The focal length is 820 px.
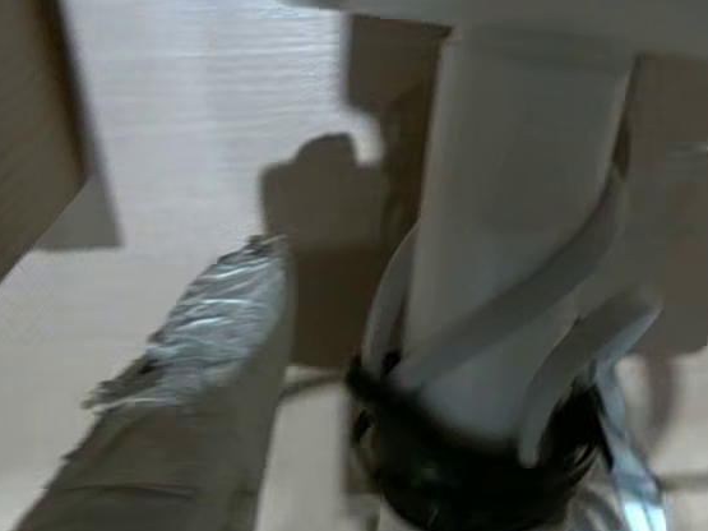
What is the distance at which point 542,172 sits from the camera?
14.5 cm

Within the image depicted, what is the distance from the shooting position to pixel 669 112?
18.7 centimetres

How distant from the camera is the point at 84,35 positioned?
0.611 feet

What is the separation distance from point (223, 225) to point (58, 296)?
0.047 meters

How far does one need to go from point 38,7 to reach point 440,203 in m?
0.094

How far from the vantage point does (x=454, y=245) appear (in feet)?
0.507

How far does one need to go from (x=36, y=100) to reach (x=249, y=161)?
1.77 inches

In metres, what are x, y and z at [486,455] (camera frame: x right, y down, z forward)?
(0.026, 0.038, 0.160)

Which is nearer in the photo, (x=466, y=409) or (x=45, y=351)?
(x=466, y=409)

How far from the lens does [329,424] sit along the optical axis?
9.05 inches

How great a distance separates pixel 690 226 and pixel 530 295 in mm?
73

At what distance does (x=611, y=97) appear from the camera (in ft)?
0.466

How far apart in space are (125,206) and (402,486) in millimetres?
94

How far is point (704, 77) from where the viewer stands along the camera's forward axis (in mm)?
184

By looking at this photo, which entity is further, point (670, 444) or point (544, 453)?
point (670, 444)

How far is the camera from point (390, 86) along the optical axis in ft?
0.623

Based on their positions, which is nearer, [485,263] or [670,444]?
[485,263]

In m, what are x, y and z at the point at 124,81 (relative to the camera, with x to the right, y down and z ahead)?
(-0.049, -0.040, 0.190)

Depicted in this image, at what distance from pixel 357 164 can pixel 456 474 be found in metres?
0.077

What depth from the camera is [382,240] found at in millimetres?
206

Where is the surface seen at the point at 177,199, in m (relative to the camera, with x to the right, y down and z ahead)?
(-0.041, -0.015, 0.202)
